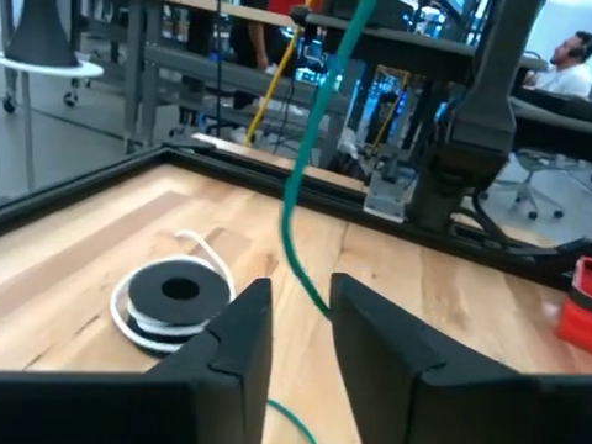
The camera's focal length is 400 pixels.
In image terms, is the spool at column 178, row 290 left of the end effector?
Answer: Yes
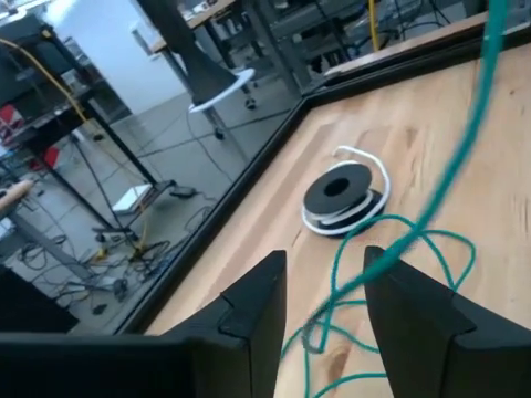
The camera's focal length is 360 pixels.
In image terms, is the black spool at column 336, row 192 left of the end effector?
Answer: No
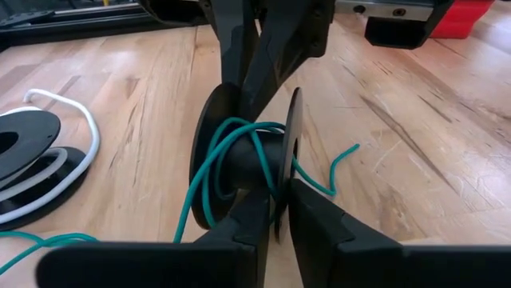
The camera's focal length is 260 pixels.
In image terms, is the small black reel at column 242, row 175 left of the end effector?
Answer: Yes
